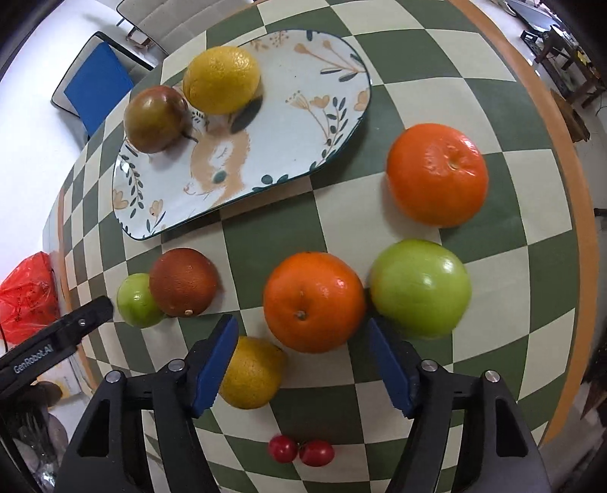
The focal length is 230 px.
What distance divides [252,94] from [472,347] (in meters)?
0.259

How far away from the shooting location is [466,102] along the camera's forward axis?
4.85 inches

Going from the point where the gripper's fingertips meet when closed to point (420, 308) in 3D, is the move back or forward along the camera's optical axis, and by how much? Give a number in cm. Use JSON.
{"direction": "back", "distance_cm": 2.4}

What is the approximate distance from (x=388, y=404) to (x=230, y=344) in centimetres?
14.1

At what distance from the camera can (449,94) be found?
0.416 ft

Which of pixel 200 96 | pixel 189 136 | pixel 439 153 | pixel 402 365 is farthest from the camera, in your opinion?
pixel 189 136

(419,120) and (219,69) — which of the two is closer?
(219,69)

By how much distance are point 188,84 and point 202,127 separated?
2.34 inches

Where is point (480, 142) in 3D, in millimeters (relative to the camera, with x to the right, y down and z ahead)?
(138, -90, 124)

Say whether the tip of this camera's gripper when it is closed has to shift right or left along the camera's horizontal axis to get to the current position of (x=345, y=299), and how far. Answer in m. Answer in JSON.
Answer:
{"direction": "right", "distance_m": 0.022}

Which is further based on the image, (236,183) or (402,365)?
(236,183)

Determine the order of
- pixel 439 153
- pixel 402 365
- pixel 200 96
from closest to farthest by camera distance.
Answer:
pixel 402 365, pixel 439 153, pixel 200 96

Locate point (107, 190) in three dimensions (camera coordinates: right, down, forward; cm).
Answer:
(-28.6, -9.9, 24.4)

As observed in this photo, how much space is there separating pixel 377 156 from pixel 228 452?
35.4 cm

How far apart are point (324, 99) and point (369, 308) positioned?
0.158m

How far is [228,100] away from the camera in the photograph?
137 millimetres

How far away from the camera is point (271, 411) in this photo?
18.3 cm

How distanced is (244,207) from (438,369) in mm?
168

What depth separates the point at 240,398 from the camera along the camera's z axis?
0.132 meters

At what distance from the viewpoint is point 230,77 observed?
0.122 metres

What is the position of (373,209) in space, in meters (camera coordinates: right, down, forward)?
(0.049, -0.033, 0.153)

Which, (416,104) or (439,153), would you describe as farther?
(416,104)

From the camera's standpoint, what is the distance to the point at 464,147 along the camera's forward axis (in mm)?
94

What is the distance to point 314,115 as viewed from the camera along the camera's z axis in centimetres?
15.0

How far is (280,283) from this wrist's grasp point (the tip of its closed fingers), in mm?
25

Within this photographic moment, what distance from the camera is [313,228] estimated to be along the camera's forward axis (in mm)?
165

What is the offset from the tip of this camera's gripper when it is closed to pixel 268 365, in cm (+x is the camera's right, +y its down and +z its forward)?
(-2.4, 3.6, 1.5)
